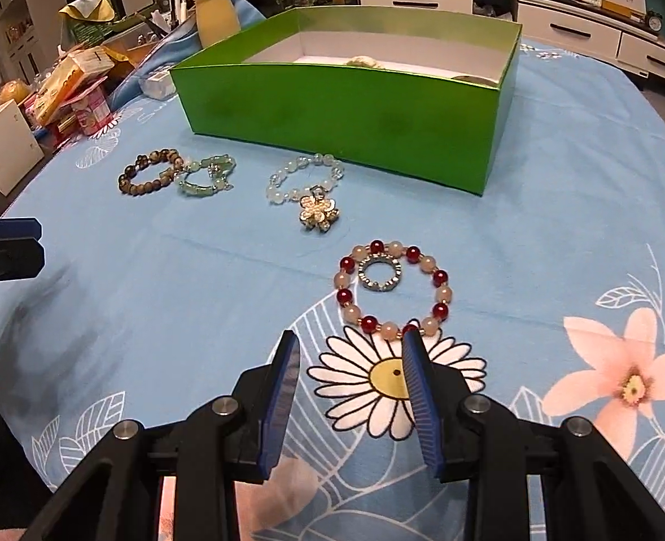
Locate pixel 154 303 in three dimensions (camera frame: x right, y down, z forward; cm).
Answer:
(-10.5, 2.1, 18.6)

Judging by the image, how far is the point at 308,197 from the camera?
202 millimetres

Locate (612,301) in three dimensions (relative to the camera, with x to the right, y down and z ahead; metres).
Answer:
(0.151, 0.019, 0.143)

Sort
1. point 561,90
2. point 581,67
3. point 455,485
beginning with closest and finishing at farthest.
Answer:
point 455,485
point 561,90
point 581,67

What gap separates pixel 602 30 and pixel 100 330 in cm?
212.8

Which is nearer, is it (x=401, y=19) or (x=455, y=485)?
(x=455, y=485)

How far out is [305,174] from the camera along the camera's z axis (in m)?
0.236

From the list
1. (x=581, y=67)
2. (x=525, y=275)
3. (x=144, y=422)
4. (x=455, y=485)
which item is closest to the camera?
(x=455, y=485)

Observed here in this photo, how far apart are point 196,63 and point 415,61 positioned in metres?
0.234

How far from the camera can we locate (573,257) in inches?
6.44

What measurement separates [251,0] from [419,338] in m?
3.840

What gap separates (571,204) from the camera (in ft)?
0.614

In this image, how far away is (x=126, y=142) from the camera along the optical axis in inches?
13.00

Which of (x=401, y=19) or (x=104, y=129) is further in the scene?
(x=104, y=129)

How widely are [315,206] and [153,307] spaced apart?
0.114m

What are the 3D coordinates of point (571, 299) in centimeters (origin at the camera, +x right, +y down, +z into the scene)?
(12.3, 1.7, 14.9)

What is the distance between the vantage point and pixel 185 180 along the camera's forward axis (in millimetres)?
258

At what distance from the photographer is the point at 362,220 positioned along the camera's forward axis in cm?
20.2

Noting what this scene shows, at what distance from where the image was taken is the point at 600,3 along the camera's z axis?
3.319 ft

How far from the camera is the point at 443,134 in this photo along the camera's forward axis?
0.181 meters

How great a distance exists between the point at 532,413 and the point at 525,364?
23mm

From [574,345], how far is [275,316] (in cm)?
14.9

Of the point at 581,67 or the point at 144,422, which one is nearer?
the point at 144,422
